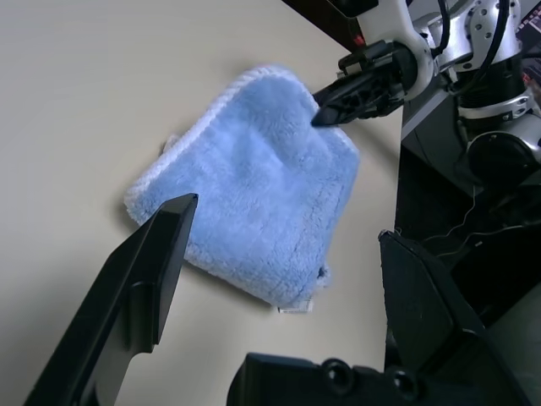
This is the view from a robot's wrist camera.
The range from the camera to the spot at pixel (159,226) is 3.5 in.
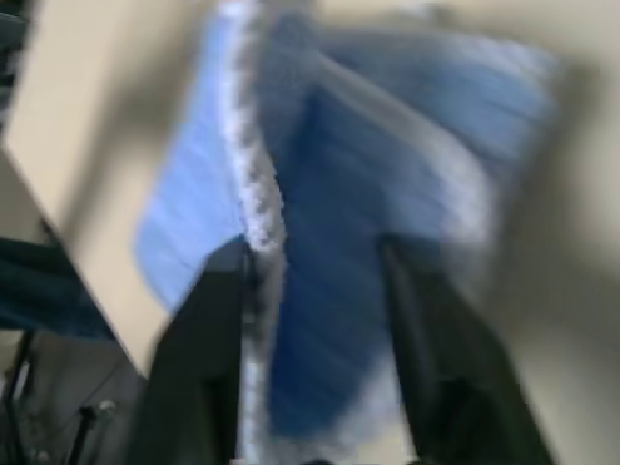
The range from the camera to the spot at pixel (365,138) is 5.8 in.
